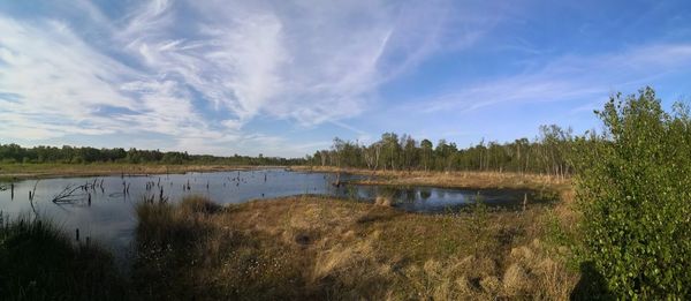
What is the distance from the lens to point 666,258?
466 cm

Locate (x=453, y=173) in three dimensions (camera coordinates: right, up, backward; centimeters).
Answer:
(2167, -463, -7594)

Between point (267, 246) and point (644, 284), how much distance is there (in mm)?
11169

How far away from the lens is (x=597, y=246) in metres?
5.80

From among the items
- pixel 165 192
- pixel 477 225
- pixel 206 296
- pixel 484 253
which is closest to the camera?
pixel 206 296

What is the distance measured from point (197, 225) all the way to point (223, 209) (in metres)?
8.82

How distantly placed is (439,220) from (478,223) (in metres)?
5.55

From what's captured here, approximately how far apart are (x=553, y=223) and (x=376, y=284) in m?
4.23

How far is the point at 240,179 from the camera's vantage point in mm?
72062

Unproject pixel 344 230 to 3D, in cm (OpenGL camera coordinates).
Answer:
(-3, -361, -1712)

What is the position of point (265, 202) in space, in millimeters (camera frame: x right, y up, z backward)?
(-6047, -3916, -28516)

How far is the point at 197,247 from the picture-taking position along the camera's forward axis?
1298cm

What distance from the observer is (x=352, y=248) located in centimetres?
1249

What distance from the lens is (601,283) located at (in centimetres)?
590

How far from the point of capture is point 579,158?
21.5ft

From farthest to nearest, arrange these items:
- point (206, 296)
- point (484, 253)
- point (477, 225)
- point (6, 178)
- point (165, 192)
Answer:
point (6, 178) → point (165, 192) → point (477, 225) → point (484, 253) → point (206, 296)

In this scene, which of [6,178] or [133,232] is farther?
[6,178]

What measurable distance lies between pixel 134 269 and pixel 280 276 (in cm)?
510

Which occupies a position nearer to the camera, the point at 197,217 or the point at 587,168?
the point at 587,168

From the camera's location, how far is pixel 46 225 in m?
12.0

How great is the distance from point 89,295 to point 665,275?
1056 cm

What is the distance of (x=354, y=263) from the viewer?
1072cm

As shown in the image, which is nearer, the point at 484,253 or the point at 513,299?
the point at 513,299
